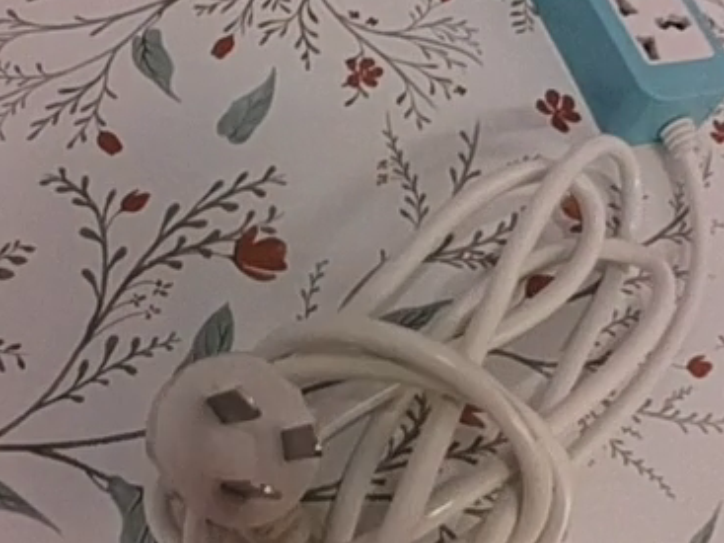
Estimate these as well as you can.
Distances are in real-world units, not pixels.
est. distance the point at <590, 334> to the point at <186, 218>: 0.126 m.
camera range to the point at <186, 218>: 0.197 m.
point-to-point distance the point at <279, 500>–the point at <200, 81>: 0.146 m.
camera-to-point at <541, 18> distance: 0.242 m.
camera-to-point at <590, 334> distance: 0.193 m.
